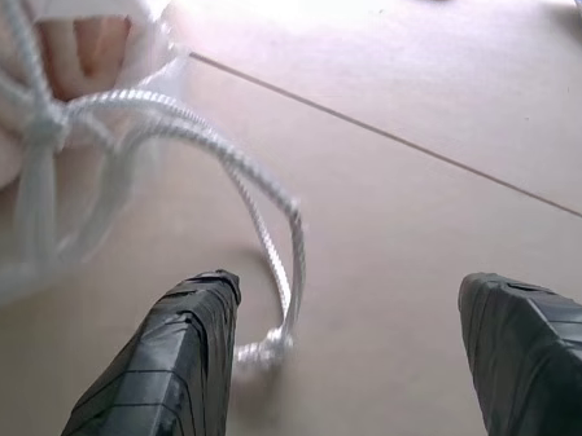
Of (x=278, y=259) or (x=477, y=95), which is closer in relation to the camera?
(x=278, y=259)

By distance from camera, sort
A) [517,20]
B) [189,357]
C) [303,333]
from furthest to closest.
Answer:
[517,20], [303,333], [189,357]

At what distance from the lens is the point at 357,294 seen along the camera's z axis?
0.17 metres

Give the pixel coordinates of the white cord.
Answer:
[268, 221]

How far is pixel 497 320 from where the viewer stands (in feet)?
0.27

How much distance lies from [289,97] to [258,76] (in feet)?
0.08

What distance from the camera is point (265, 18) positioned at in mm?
326

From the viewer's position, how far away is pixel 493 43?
0.34 metres

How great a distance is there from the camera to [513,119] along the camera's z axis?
271mm

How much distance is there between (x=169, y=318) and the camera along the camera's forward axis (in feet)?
0.24

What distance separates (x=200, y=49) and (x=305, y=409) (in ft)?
0.70

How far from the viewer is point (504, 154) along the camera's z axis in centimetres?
24.6

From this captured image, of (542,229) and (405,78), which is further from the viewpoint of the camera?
(405,78)

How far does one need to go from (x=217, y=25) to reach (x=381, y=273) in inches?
8.01

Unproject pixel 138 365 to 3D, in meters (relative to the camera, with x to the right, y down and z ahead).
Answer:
(-0.020, 0.019, 0.065)

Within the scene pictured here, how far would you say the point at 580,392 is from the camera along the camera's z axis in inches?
2.34

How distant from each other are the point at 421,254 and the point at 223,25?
19.9 centimetres

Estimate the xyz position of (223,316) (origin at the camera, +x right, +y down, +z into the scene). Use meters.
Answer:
(-0.011, 0.017, 0.087)
